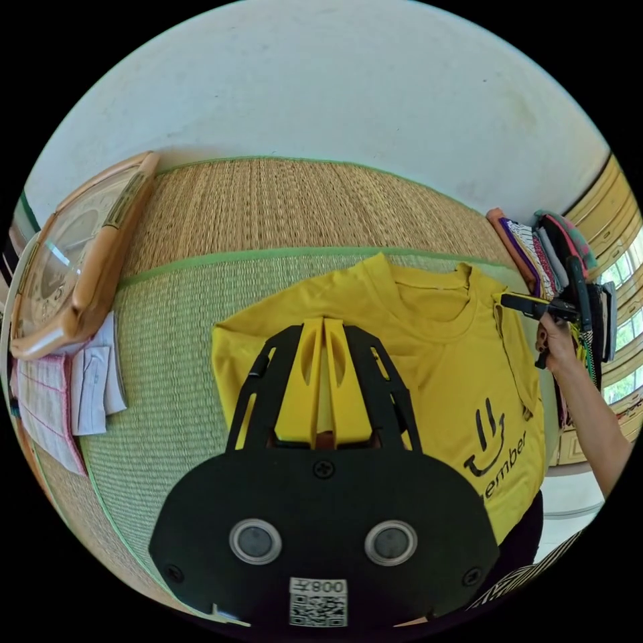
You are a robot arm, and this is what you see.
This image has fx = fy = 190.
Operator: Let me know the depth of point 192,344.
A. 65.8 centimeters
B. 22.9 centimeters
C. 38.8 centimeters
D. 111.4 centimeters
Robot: B
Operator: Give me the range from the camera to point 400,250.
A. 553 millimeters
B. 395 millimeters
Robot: B
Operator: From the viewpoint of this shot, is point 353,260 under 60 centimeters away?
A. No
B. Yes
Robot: B
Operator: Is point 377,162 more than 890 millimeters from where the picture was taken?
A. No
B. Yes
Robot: A
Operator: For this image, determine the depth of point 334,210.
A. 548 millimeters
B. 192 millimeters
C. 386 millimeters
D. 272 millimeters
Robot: C
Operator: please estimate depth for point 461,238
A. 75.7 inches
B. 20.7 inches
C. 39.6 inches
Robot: B
